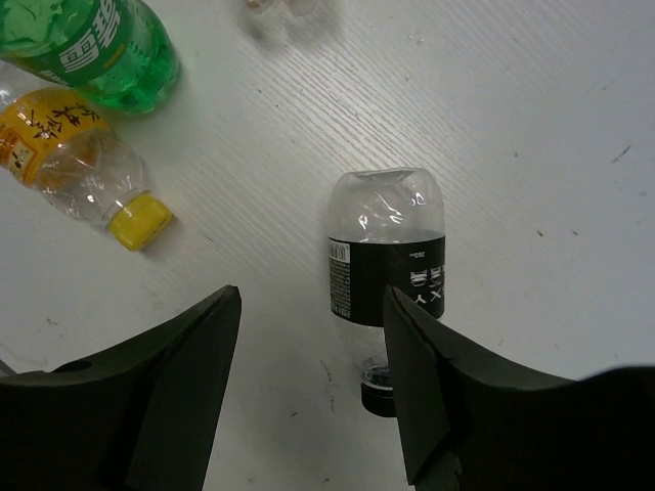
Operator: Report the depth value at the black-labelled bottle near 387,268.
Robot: About 19.5 cm
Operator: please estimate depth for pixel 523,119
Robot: About 24.6 cm
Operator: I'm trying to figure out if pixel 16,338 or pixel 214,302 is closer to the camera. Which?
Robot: Pixel 214,302
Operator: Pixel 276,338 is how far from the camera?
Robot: About 26.0 cm
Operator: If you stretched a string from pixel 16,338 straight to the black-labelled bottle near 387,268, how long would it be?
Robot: About 25.2 cm
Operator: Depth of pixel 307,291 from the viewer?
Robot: About 25.7 cm
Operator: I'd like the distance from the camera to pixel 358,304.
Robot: About 20.2 cm
